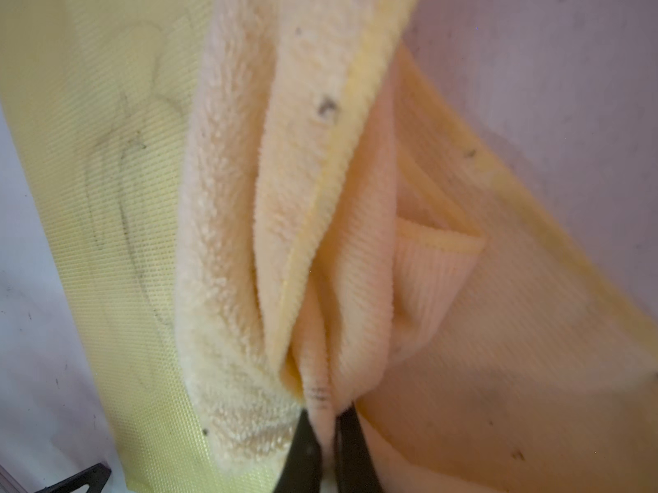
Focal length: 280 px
closer: the spot at pixel (278, 406) or the spot at pixel (179, 451): spot at pixel (278, 406)
depth to the spot at pixel (210, 466) (metres): 0.182
nearest to cam (the spot at pixel (529, 265)|the spot at pixel (132, 344)): spot at pixel (529, 265)
the spot at pixel (278, 406) ↔ the spot at pixel (354, 465) distance (metres): 0.034
the spot at pixel (354, 465) distance to camera (metres): 0.067
depth at the spot at pixel (86, 200) (metres): 0.180
